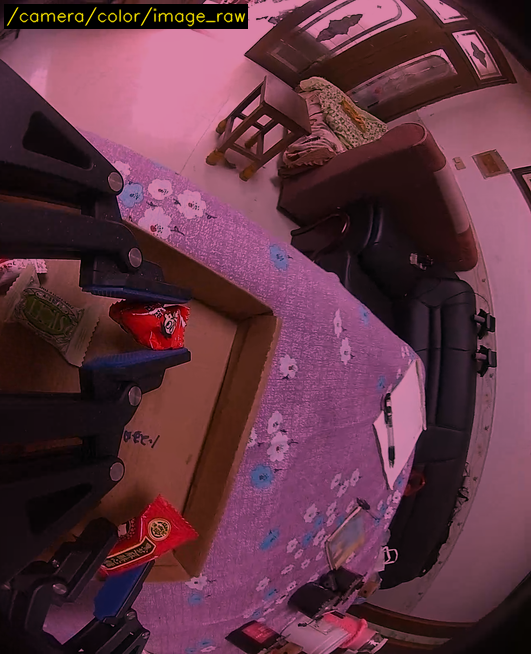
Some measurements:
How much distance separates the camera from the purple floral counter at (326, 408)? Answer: 9.1 in
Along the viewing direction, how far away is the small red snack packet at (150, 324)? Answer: 4.2 in
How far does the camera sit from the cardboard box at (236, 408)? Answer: 5.8 in
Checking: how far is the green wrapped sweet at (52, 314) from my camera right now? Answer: 3.7 in
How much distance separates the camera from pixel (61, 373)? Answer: 4.3 in
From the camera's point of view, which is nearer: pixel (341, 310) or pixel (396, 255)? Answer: pixel (341, 310)
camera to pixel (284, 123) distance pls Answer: 30.9 in
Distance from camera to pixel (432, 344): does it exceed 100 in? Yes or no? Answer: no
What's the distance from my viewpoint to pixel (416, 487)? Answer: 26.5 in
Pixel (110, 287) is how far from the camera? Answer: 2.8 in
